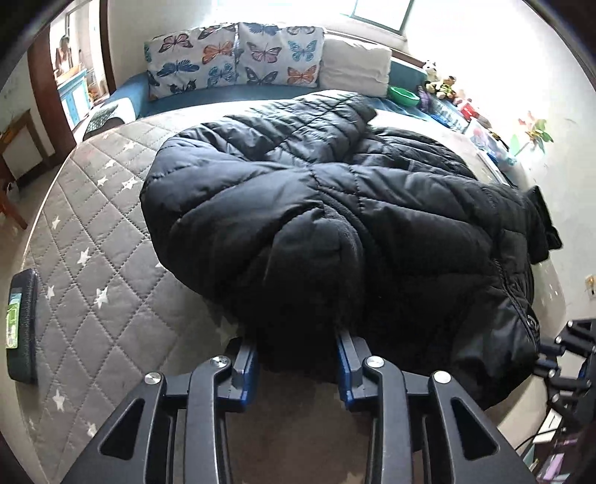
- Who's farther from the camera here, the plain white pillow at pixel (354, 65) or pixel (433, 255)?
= plain white pillow at pixel (354, 65)
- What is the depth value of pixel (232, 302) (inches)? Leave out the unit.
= 4.3
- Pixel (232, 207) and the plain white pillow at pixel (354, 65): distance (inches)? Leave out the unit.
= 83.2
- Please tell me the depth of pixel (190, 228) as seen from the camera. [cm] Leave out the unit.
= 10.8
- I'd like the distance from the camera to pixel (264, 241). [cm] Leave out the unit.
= 10.3
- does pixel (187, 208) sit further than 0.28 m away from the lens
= no
